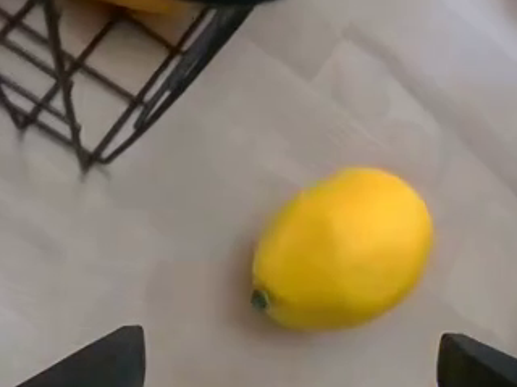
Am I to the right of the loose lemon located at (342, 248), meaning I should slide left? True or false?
false

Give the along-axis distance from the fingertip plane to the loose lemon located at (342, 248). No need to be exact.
about 0.05 meters

